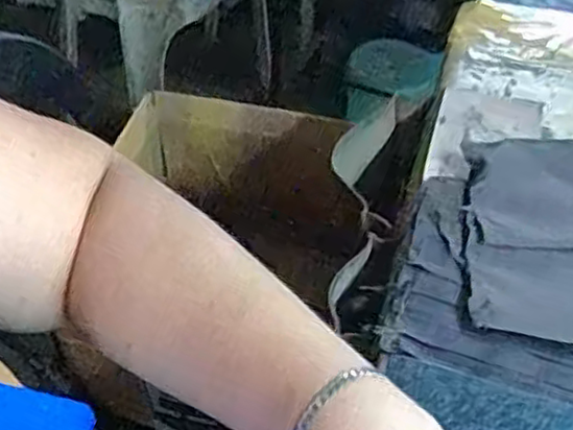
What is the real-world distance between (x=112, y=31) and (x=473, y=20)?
1.199m

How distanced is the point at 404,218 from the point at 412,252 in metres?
0.045

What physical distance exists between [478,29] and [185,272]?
1.769ft

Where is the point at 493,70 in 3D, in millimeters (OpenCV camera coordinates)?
(189, -127, 687)

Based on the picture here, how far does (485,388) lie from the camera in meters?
0.422

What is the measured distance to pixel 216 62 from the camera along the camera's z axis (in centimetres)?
213.2

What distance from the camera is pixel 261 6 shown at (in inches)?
76.94

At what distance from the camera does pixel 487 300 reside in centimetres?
46.0

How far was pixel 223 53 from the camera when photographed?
2.112 metres

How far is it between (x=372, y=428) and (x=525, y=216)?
0.329m

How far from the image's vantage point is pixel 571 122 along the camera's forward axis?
2.072 ft

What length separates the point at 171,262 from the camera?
298 mm

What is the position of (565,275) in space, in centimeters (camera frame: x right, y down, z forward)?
(19.3, 4.4, 49.5)

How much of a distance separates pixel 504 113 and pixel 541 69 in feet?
0.262

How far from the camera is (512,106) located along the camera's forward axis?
0.643m

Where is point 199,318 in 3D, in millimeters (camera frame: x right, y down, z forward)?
(-36, 43, 283)

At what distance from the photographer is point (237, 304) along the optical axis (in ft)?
0.928

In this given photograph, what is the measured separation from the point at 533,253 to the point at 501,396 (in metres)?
0.125
